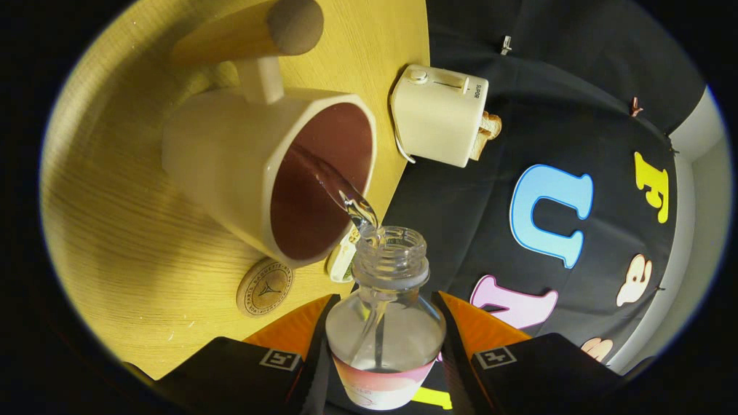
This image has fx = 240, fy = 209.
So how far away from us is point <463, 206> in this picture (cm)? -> 61.0 cm.
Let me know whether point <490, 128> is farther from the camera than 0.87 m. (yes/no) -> No.
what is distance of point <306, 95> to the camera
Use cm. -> 6.2 cm.
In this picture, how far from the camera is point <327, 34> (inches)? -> 6.8 in.
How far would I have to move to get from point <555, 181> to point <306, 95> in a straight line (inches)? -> 30.0 in.
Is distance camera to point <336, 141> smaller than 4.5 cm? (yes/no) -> No.
